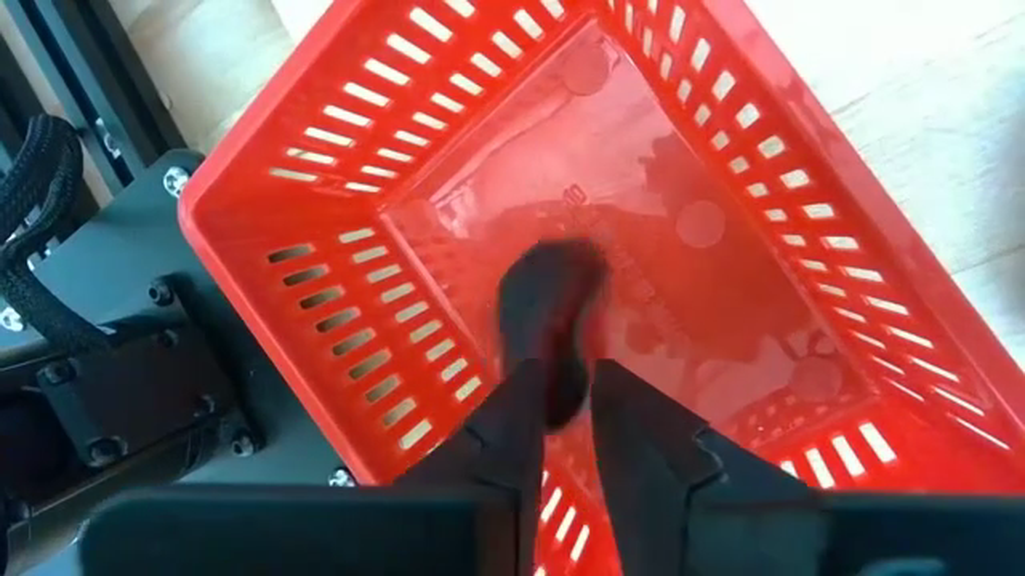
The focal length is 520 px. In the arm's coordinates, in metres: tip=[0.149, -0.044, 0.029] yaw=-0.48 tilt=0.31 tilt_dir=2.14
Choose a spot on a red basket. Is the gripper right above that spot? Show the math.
Red basket: at (465, 128)
Going straight down, the gripper lands at: (592, 332)
Offset right in the image: about -0.038 m
Offset up in the image: about 0.058 m
Image right, in the arm's axes = (cos(yaw), sin(yaw)) = (cos(-0.48), sin(-0.48)) = (0.887, -0.462)
Image up, in the arm's axes = (-sin(yaw), cos(yaw)) = (0.462, 0.887)
Move = offset right * image right + offset up * image up = -0.038 * (0.887, -0.462) + 0.058 * (0.462, 0.887) = (-0.007, 0.069) m
Goal = tip + move = (0.149, -0.044) + (-0.007, 0.069) = (0.142, 0.025) m
Distance to move = sqrt((-0.007)^2 + 0.069^2) = 0.069 m
Lined up (within 0.02 m)? 0.069 >= 0.02, so no
